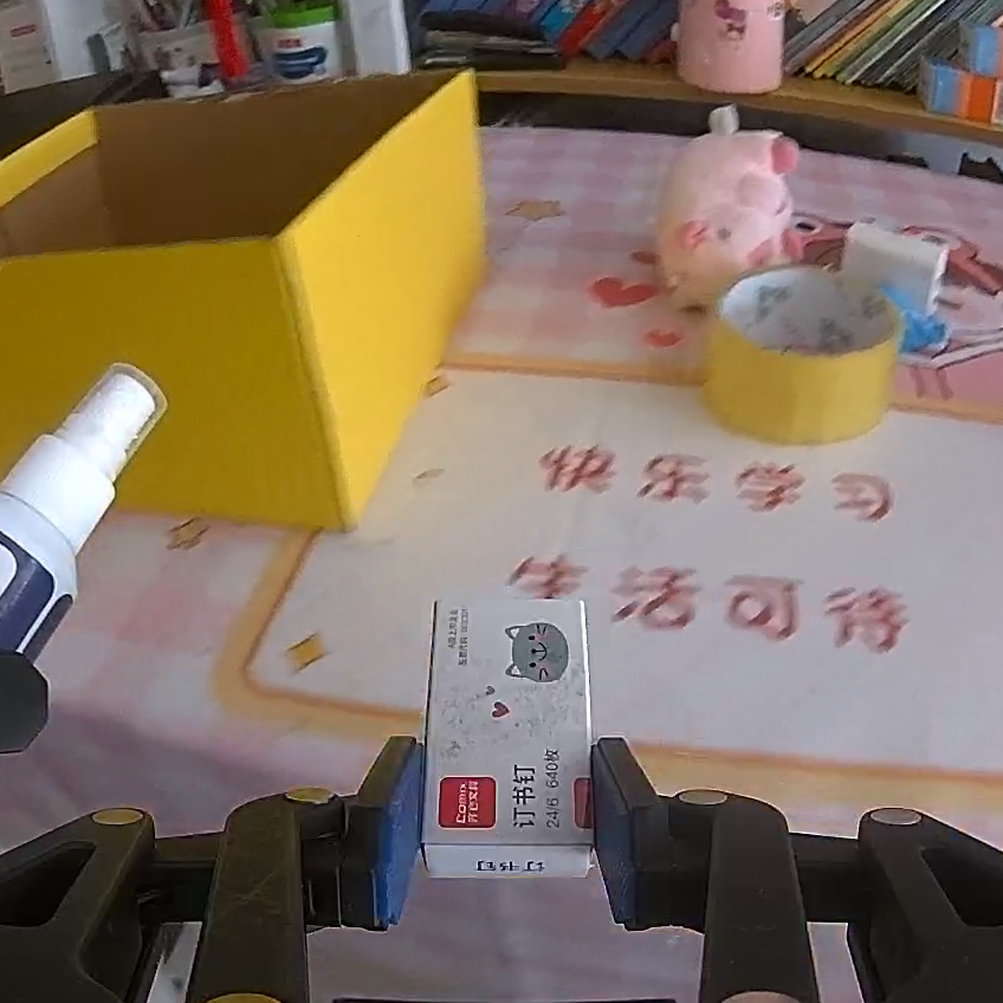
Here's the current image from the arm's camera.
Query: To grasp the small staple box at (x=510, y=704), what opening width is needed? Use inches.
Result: About 1.0 inches.
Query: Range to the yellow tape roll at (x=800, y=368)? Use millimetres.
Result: 317 millimetres, roughly.
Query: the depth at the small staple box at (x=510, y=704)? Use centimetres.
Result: The camera is 14.5 centimetres from the small staple box at (x=510, y=704).
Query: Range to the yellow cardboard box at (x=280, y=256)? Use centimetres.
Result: 24.0 centimetres, roughly.
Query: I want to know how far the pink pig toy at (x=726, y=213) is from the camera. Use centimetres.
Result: That's 38.7 centimetres.
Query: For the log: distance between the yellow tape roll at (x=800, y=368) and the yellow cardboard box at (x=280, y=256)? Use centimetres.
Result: 19.3 centimetres
